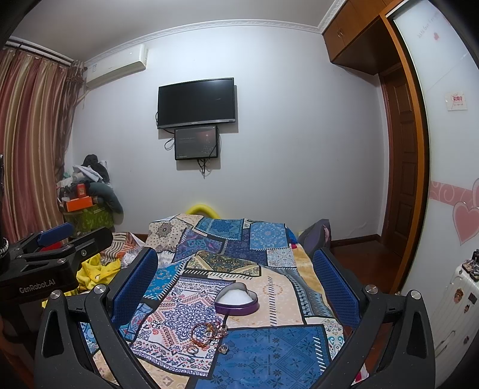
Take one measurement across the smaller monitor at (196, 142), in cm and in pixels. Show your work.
Physical span ≈ 29.2 cm
Edge pixels: (195, 126), (197, 159)
Span in pixels = √((197 - 195)² + (159 - 126)²) = 33 px
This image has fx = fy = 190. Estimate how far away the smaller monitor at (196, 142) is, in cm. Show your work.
Depth = focal length · physical span / span in pixels = 190 · 29.2 / 33 = 168.1 cm
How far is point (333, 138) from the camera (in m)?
1.561
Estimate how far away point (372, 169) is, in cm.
160.0
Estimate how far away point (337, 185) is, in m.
1.653
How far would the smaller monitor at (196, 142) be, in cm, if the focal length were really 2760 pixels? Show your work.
Depth = focal length · physical span / span in pixels = 2760 · 29.2 / 33 = 2442.2 cm
